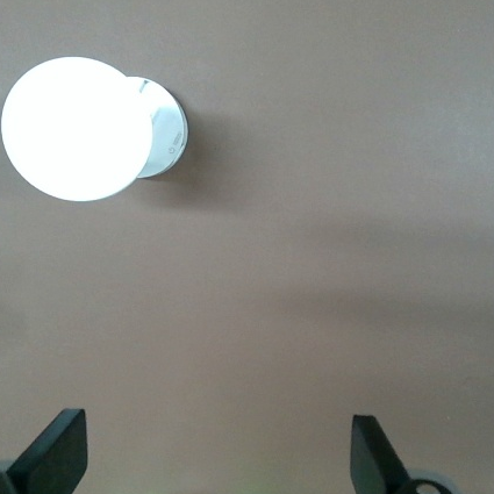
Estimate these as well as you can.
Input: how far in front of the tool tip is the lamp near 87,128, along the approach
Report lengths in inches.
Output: Approx. 8.2 inches
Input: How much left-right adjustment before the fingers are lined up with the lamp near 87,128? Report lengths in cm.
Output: Left 11.8 centimetres
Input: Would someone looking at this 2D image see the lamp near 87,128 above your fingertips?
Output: Yes
